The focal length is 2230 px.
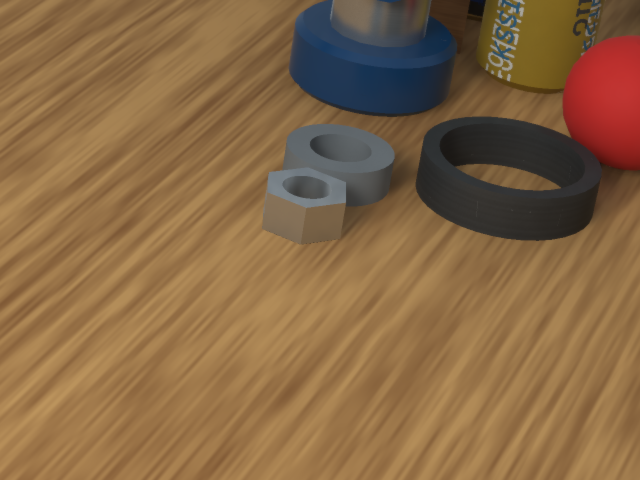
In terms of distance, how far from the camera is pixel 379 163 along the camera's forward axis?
112.6 centimetres

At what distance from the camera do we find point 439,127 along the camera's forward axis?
116.3cm

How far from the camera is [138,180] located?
3.654ft

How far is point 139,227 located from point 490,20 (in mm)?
302

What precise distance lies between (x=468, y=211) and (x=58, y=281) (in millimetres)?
220

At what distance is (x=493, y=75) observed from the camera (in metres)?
1.28

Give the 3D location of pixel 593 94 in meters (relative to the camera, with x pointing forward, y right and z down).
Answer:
(1.172, 0.144, -0.077)

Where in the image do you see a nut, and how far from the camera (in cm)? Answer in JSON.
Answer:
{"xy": [304, 205], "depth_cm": 107.0}

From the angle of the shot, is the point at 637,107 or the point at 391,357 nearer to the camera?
the point at 391,357

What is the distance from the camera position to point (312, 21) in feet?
4.06

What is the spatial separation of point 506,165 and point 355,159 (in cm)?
8.9

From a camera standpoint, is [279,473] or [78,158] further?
[78,158]

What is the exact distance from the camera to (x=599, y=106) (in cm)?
117.0

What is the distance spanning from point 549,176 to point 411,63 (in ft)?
0.33

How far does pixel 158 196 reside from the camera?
110.2 cm

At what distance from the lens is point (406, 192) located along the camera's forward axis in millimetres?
1145

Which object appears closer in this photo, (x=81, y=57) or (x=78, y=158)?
(x=78, y=158)

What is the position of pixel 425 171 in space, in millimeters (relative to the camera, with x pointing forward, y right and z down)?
(1133, 54, -35)
